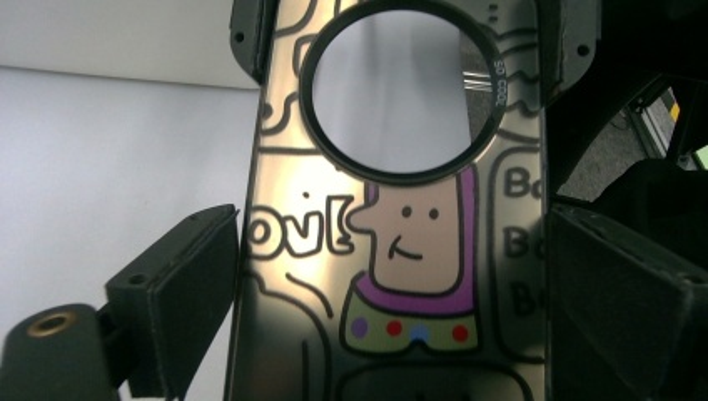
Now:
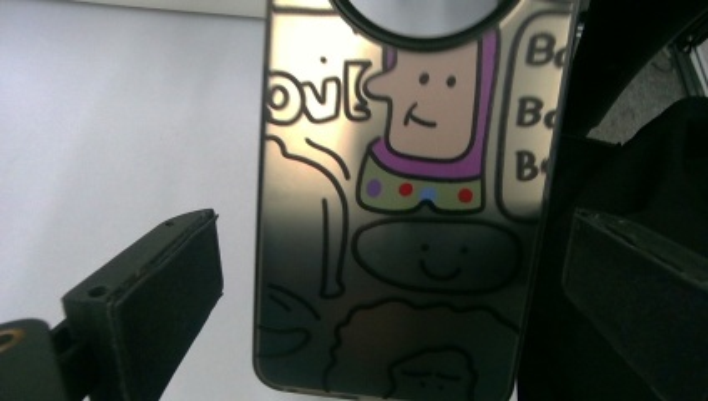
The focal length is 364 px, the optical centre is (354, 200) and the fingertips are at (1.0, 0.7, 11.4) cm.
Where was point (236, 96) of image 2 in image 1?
[221, 164]
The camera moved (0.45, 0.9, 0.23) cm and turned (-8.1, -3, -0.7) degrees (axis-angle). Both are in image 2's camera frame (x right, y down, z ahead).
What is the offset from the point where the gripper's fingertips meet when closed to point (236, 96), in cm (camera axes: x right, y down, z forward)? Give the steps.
Same point in image 1: (221, 164)
Lens distortion: small
Corrected for the turn = (221, 164) rotated by (8.1, 3, 0.7) degrees = (240, 111)
Parallax in y = 111 − 96 = 15 px
Pixels from centre = 111 − 200 = -89 px
Depth = (focal length × move down − pixels from centre × move ahead) ÷ parallax = (364 × 0.9 − (-89) × 0.23) ÷ 15 = (327.6 − (-20.47)) ÷ 15 = 348.07 ÷ 15 = 23.2 cm
Right of the camera = (x − centre x) × depth ÷ focal length = (236 − 354) × 23.2 ÷ 364 = -7.5 cm
Down from the camera = (y − centre y) × depth ÷ focal length = (96 − 200) × 23.2 ÷ 364 = -6.6 cm
From the fingertips = (right, down, depth) − fingertips = (-7.5, -6.6, 23.2) − (1.0, 0.7, 11.4) = (-8.5, -7.3, 11.8) cm
Would closing now pinch that exact spot? no
